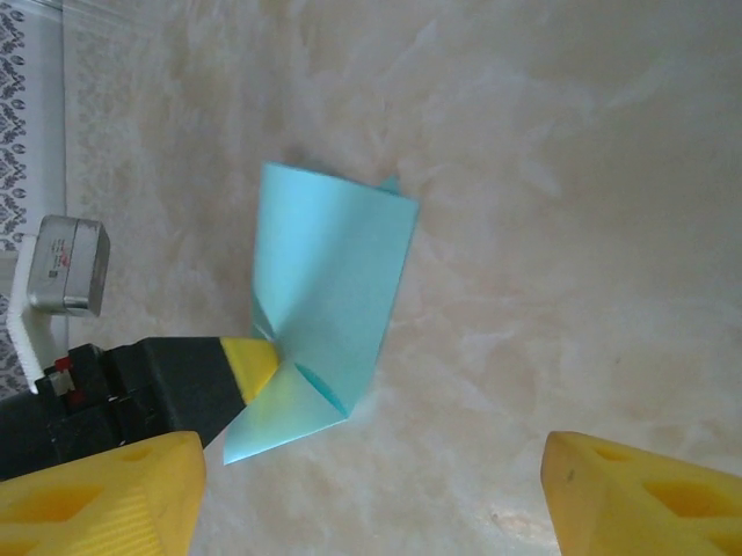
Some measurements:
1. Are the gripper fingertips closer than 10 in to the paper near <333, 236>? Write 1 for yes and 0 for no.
1
